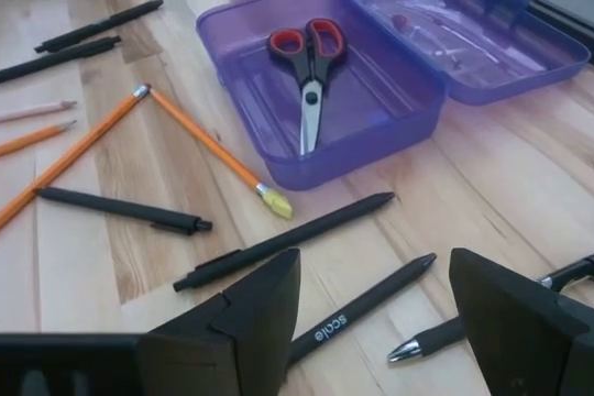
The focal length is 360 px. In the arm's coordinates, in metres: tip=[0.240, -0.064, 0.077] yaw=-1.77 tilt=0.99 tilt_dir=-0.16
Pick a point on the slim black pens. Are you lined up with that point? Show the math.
Slim black pens: at (358, 303)
Going straight down, the gripper lands at: (375, 344)
Error right in the picture ≈ -0.009 m
Error up in the picture ≈ 0.020 m
Picture right, in the arm's axes = (cos(yaw), sin(yaw)) = (cos(-1.77), sin(-1.77)) = (-0.198, -0.980)
Picture up, in the arm's axes = (-sin(yaw), cos(yaw)) = (0.980, -0.198)
Move = error right * picture right + error up * picture up = -0.009 * (-0.198, -0.980) + 0.020 * (0.980, -0.198) = (0.021, 0.005) m
Goal = tip + move = (0.240, -0.064) + (0.021, 0.005) = (0.261, -0.059) m
Length of the move = sqrt(0.021^2 + 0.005^2) = 0.022 m
Lined up (within 0.02 m)? 0.022 >= 0.02, so no
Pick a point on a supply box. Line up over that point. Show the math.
Supply box: at (352, 114)
Going straight down, the gripper lands at: (375, 344)
Error right in the picture ≈ -0.011 m
Error up in the picture ≈ 0.175 m
Picture right, in the arm's axes = (cos(yaw), sin(yaw)) = (cos(-1.77), sin(-1.77)) = (-0.198, -0.980)
Picture up, in the arm's axes = (-sin(yaw), cos(yaw)) = (0.980, -0.198)
Move = error right * picture right + error up * picture up = -0.011 * (-0.198, -0.980) + 0.175 * (0.980, -0.198) = (0.174, -0.024) m
Goal = tip + move = (0.240, -0.064) + (0.174, -0.024) = (0.414, -0.088) m
Length of the move = sqrt(0.174^2 + (-0.024)^2) = 0.176 m
Lined up already (within 0.02 m)? 0.176 >= 0.02, so no
